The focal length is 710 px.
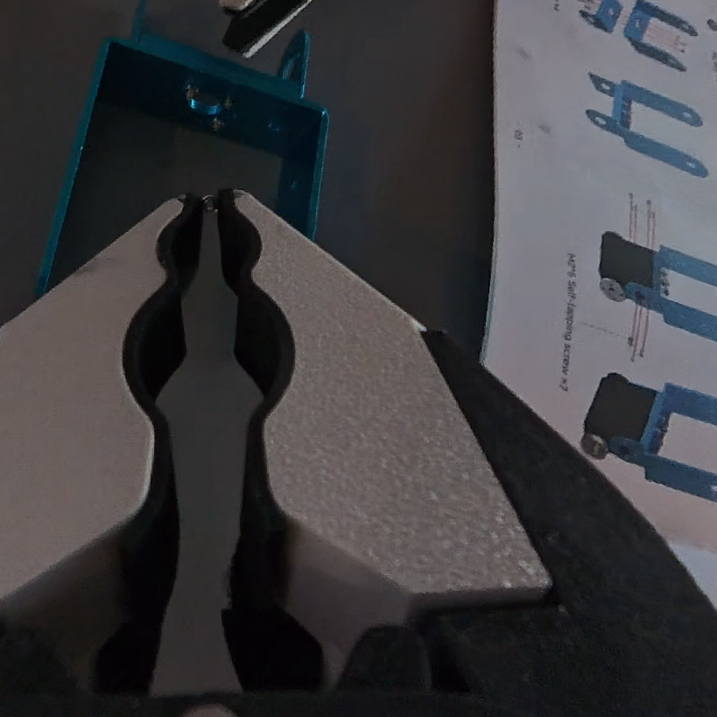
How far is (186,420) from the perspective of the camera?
16.0cm

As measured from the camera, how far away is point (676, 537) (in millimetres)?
218

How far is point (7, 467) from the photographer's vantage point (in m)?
0.07

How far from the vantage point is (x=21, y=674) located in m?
0.06

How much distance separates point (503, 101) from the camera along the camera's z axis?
0.718 ft

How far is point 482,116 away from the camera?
22.1 centimetres
